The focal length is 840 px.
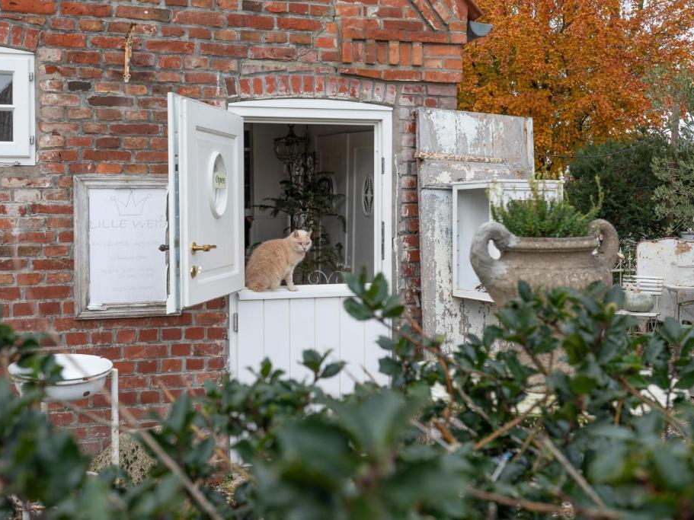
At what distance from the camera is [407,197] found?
5.41 meters

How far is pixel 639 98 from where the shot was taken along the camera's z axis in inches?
528

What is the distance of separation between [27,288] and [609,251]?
10.5ft

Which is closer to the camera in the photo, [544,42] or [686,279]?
[686,279]

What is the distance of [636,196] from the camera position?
520 inches

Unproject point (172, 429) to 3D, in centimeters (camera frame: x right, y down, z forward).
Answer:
(-26, 25, 123)

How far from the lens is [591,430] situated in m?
1.21

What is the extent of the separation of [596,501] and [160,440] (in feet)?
2.11

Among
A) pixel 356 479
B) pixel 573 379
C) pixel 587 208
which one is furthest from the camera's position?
pixel 587 208

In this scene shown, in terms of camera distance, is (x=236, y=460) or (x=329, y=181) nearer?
(x=236, y=460)

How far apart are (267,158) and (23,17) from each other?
187 inches

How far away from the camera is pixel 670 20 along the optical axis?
45.2 feet

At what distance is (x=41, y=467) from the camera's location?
1.00 metres

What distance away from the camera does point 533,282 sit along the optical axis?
3.10 metres

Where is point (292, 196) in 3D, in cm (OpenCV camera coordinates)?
(-54, -62, 823)

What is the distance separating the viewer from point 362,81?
5271 mm

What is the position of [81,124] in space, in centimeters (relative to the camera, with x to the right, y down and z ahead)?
(-152, -78, 481)

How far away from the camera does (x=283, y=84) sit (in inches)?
202

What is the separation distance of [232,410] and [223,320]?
370cm

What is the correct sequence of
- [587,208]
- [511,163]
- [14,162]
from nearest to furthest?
[14,162] → [511,163] → [587,208]

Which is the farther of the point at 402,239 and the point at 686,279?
the point at 686,279

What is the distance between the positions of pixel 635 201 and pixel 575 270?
1070 cm

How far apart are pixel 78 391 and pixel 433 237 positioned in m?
2.51
